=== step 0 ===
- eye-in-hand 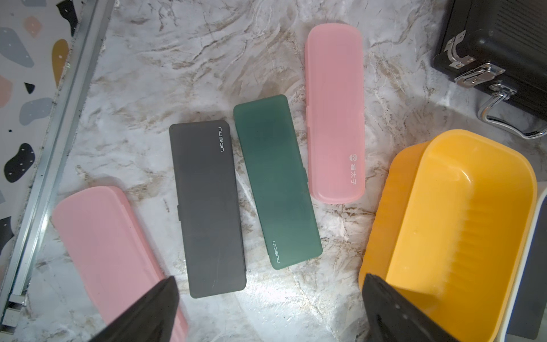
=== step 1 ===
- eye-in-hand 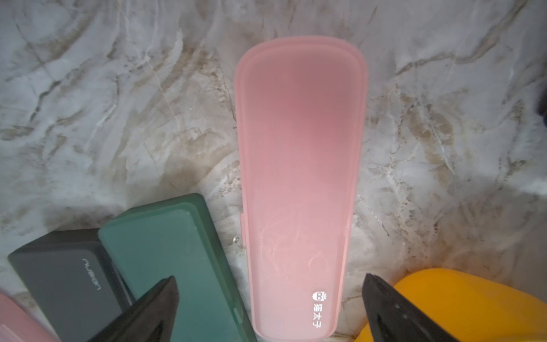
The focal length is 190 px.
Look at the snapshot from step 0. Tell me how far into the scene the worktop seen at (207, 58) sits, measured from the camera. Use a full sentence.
Measured from the camera, the worktop seen at (207, 58) is 249 mm away.

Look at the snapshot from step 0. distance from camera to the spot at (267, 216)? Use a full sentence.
The distance between the lens and the spot at (267, 216) is 235 mm.

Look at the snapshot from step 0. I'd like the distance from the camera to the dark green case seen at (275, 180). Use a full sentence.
In camera coordinates, the dark green case seen at (275, 180) has a depth of 237 mm.

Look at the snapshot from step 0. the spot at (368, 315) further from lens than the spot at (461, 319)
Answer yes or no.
No

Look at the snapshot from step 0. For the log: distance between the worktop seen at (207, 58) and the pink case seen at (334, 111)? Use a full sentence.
Measured in 3D, the distance from the worktop seen at (207, 58) to the pink case seen at (334, 111) is 177 mm.

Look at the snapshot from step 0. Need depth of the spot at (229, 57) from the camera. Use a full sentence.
Relative to the camera, the spot at (229, 57) sits at a depth of 253 mm.

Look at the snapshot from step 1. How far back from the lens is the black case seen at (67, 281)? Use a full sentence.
The z-distance from the camera to the black case seen at (67, 281) is 138 mm.

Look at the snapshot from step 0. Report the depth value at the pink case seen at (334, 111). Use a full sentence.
The pink case seen at (334, 111) has a depth from the camera of 256 mm.

